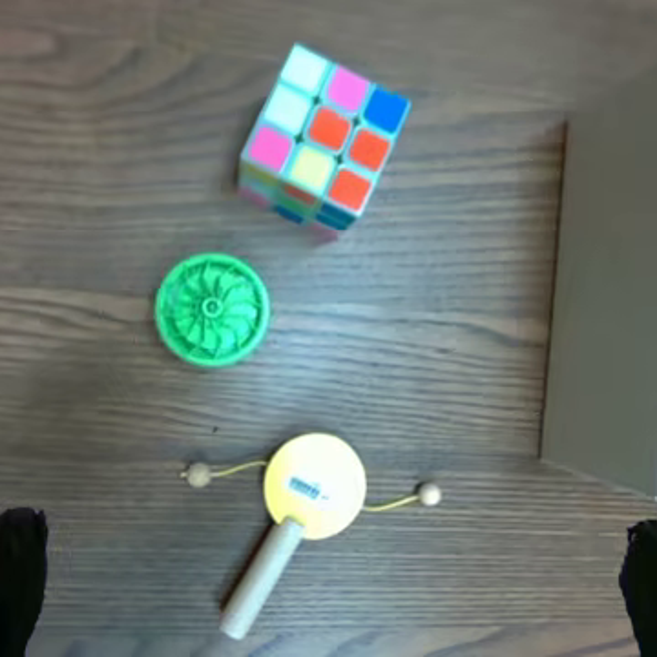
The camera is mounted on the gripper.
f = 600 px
In a horizontally flipped, selfie-style version of this photo, is the green disc on the left or right?
right
If a hook dragged the green disc horizontally until it reached the nearer side edge of the picture, would it move right or left?
left
Turn the image upside down: which of the handle or the colour cube located at [325, 130] would now appear higher?
the handle
